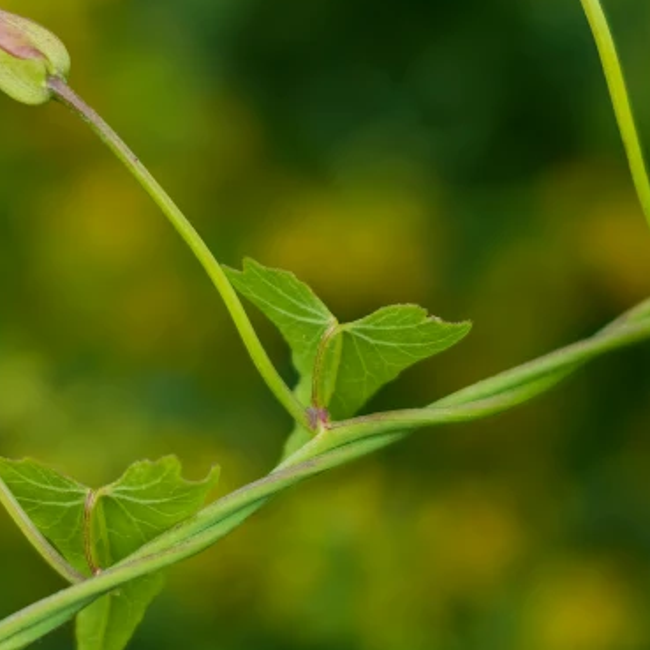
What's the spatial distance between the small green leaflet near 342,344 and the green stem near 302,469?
approx. 2.1 centimeters
